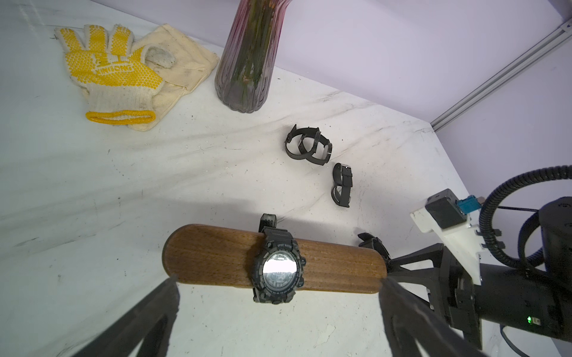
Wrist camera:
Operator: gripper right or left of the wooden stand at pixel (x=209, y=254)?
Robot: Right
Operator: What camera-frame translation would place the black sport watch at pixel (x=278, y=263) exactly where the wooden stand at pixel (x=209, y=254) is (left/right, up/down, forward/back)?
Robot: 0.063 m to the left; 0.010 m up; 0.005 m back
